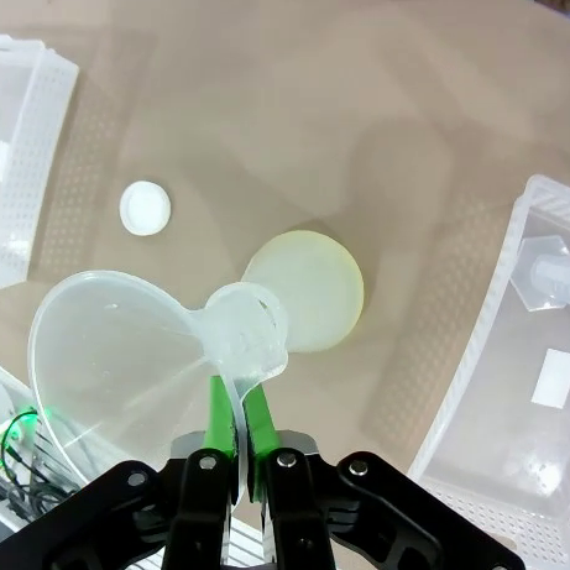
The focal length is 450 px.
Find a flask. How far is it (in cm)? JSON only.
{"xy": [306, 292], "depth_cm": 38.1}
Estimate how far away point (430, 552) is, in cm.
7.5
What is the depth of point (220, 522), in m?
0.083
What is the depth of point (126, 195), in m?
0.436
